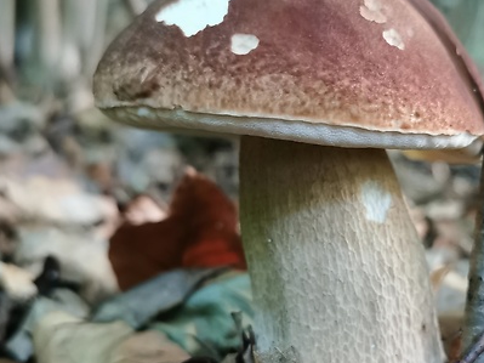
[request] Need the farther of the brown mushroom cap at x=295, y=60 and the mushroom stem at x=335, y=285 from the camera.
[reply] The mushroom stem
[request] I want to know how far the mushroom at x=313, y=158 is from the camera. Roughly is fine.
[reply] Around 26 cm
